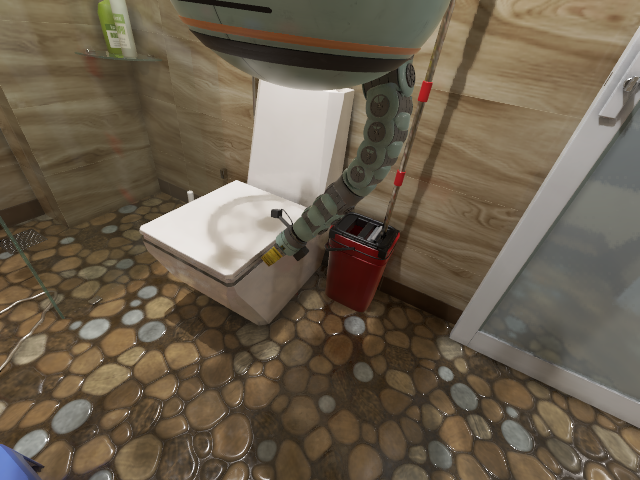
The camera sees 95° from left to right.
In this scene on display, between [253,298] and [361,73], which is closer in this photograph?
[361,73]

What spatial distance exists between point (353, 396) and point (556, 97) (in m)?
1.099

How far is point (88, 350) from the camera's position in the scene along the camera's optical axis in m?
1.055

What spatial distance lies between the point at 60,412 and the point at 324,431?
806mm

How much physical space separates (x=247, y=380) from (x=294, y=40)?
3.428 feet

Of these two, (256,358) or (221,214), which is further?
(256,358)

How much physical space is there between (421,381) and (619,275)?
694 mm

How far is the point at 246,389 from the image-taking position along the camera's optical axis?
1009 mm

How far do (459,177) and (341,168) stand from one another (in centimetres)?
44.2

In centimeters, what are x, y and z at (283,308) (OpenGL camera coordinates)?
(-16.1, -30.3, -130.4)

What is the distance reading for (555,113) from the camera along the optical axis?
0.825 m

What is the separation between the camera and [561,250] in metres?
0.896

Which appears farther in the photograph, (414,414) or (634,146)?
(414,414)

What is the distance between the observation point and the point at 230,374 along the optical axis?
3.425ft

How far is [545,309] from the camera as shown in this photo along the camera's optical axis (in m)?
1.007

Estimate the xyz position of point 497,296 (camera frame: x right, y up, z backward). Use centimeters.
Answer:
(63.8, -20.3, -106.1)

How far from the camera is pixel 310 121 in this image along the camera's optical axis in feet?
3.401

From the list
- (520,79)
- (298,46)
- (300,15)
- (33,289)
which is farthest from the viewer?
(33,289)

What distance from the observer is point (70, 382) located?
964 millimetres

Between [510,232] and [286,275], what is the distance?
819mm

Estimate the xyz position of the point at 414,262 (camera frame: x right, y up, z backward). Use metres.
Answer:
(0.411, -0.098, -1.283)

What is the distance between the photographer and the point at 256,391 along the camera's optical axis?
3.305ft

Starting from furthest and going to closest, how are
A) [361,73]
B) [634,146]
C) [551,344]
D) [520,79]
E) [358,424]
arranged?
[551,344] > [358,424] > [520,79] > [634,146] > [361,73]
